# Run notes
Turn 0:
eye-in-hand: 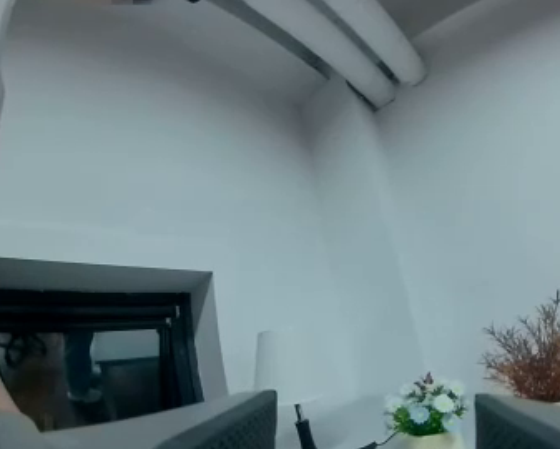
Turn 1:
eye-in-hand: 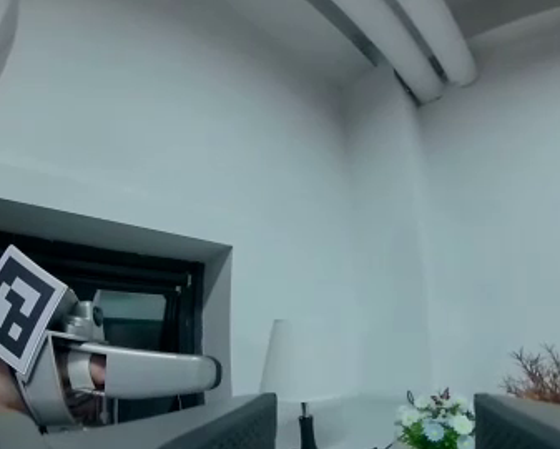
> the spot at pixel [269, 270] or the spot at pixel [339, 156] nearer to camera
The spot at pixel [269, 270].
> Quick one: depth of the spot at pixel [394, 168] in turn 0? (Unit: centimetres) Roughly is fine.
~126 cm.
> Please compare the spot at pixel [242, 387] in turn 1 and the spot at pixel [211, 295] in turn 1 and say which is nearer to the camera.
The spot at pixel [242, 387] in turn 1.
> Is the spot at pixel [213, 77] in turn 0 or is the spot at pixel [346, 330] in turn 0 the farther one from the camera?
The spot at pixel [213, 77] in turn 0.
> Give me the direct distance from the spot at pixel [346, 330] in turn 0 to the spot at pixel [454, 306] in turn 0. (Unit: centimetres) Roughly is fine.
~52 cm.
